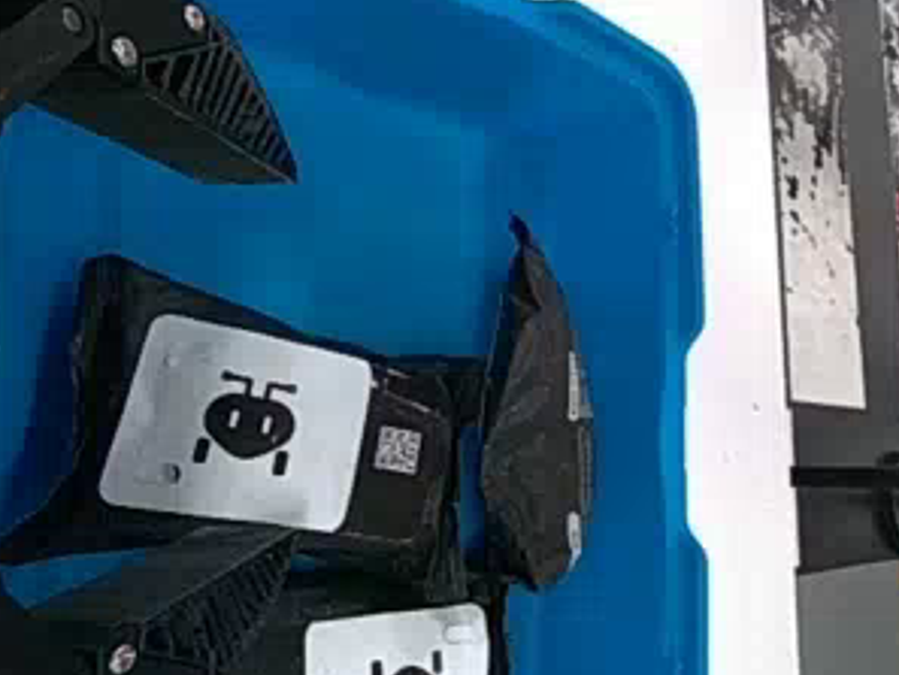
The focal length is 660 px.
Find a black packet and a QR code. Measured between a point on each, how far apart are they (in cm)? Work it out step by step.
Black packet: at (537, 458), depth ≈ 23.1 cm
QR code: at (398, 440), depth ≈ 21.7 cm
Gap in the image plane ≈ 4.7 cm
Depth gap = 23.1 - 21.7 = 1.4 cm
Straight-line distance = √(gap in the image plane² + depth gap²) = √(4.7² + 1.4²) = 4.9 cm
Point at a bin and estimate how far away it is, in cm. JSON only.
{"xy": [479, 107], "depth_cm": 28.7}
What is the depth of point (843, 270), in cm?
201.6
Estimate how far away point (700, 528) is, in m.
0.363
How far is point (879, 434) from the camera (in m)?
2.020
